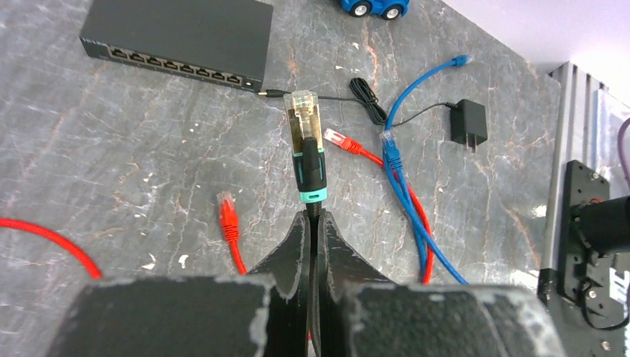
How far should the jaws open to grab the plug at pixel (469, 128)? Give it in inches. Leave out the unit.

1.6

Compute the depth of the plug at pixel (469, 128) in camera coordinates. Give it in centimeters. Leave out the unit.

38.1

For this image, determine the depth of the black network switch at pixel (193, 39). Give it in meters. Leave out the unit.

0.306

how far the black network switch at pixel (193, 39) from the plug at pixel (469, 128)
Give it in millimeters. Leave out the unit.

316

